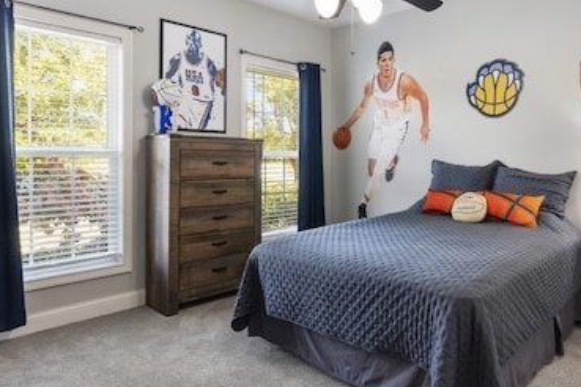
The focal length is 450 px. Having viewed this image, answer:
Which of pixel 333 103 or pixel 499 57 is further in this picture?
pixel 333 103

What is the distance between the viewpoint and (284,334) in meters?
2.67

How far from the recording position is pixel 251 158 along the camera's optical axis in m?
3.87

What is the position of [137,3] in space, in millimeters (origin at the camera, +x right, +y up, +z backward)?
(-1147, 1473, -3580)

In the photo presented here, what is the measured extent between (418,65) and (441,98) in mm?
434

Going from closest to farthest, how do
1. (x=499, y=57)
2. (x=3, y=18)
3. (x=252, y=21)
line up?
(x=3, y=18) < (x=499, y=57) < (x=252, y=21)

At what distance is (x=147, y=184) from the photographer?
3.71m

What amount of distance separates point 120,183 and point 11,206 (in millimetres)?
723

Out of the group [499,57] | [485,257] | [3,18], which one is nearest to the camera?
[485,257]

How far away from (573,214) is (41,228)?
12.5 feet

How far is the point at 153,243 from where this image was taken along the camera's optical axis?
3.66 metres

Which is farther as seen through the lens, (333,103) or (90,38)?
(333,103)

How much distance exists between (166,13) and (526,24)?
9.64ft

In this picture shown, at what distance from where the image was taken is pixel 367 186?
4747 millimetres

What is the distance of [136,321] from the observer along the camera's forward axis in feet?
11.3

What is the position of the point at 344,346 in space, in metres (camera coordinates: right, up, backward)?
(0.29, -0.77, -2.32)

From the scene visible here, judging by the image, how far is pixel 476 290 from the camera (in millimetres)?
1803

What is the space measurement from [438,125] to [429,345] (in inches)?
104

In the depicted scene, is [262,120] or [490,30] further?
[262,120]

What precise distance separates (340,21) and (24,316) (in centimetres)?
369

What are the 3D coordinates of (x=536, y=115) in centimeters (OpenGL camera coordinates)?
(198, 63, -332)

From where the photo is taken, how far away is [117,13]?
3.49 metres

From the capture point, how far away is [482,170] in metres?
3.53
